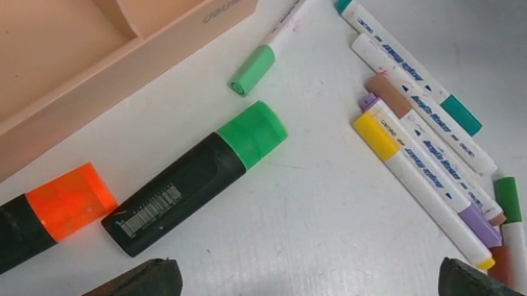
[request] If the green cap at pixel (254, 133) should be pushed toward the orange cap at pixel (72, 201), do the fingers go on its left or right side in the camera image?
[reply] right
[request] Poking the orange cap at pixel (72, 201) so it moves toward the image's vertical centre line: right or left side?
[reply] left
